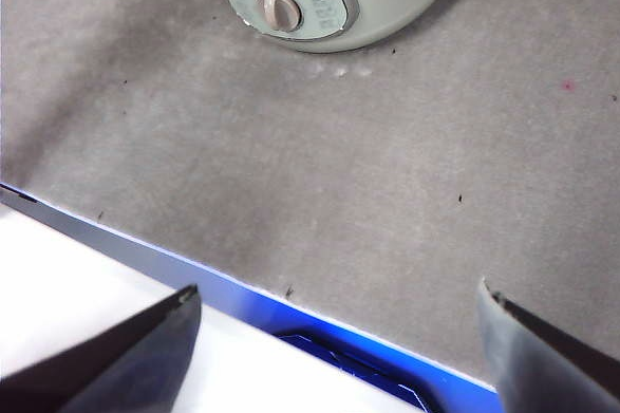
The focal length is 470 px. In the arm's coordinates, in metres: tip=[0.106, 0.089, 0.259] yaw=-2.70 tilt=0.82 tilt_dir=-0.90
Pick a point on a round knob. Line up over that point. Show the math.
Round knob: at (278, 8)
Spot straight below the gripper: (425, 383)
Gap right in the image ≈ -0.093 m
Gap up in the image ≈ 0.276 m
Image right, in the arm's axes = (cos(yaw), sin(yaw)) = (cos(-2.70), sin(-2.70)) = (-0.904, -0.427)
Image up, in the arm's axes = (-sin(yaw), cos(yaw)) = (0.427, -0.904)
Move = gap right × image right + gap up × image up = -0.093 × (-0.904, -0.427) + 0.276 × (0.427, -0.904) = (0.202, -0.210) m
Target = tip + move = (0.106, 0.089) + (0.202, -0.210) = (0.308, -0.121) m
Distance to move = √(0.202² + (-0.210)²) = 0.291 m
Already lined up (within 0.02 m)? 0.291 ≥ 0.02, so no
